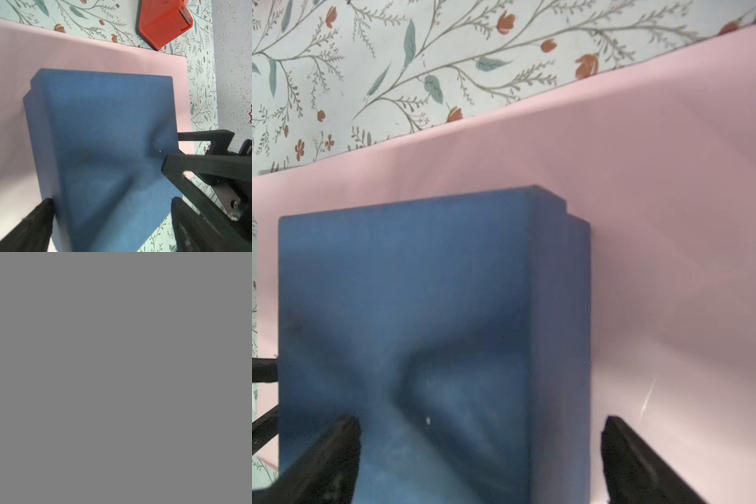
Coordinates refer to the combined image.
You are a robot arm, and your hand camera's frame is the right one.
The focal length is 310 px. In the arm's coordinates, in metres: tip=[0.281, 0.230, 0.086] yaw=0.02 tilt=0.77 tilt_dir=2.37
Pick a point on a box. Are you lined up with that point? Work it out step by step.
Box: at (424, 286)
Going straight down, the gripper lands at: (478, 434)
Error right in the picture ≈ -0.014 m
Error up in the picture ≈ 0.043 m
Picture right, in the arm's axes = (cos(yaw), sin(yaw)) = (cos(0.02), sin(0.02)) = (1.000, 0.020)
Picture up, in the arm's axes = (-sin(yaw), cos(yaw)) = (-0.020, 1.000)
Move = error right · picture right + error up · picture up = -0.014 · (1.000, 0.020) + 0.043 · (-0.020, 1.000) = (-0.015, 0.043) m
New position = tip + move = (0.281, 0.230) + (-0.015, 0.043) = (0.266, 0.273) m
Length of the move = √((-0.015)² + 0.043²) = 0.046 m
Lined up (within 0.02 m)? 0.046 ≥ 0.02, so no
